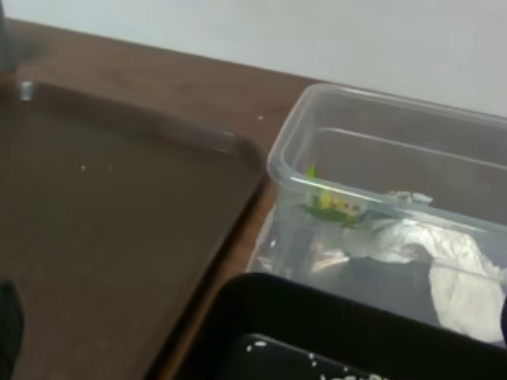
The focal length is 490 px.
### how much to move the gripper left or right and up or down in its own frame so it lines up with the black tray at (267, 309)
right 0.8 cm and down 13.2 cm

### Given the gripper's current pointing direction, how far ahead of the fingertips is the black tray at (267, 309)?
14.1 cm

